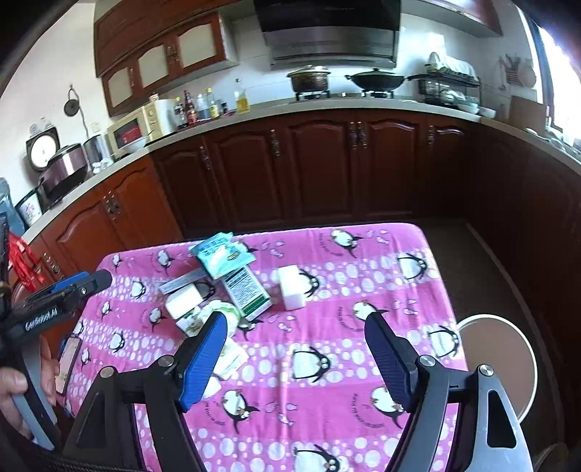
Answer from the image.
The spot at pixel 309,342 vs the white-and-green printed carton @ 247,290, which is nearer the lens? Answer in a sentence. Comparing the spot at pixel 309,342 and the white-and-green printed carton @ 247,290, the smaller distance from the camera belongs to the spot at pixel 309,342.
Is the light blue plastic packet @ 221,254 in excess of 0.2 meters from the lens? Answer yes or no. Yes.
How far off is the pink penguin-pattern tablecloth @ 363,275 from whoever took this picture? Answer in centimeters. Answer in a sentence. The pink penguin-pattern tablecloth @ 363,275 appears at a camera distance of 36.2 centimeters.
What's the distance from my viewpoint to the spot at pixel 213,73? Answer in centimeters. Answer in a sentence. The spot at pixel 213,73 lies at roughly 115.6 centimeters from the camera.
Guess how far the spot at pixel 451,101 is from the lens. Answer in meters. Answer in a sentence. Seen from the camera, the spot at pixel 451,101 lies at a depth of 0.950 meters.
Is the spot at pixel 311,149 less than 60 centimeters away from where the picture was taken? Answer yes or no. No.
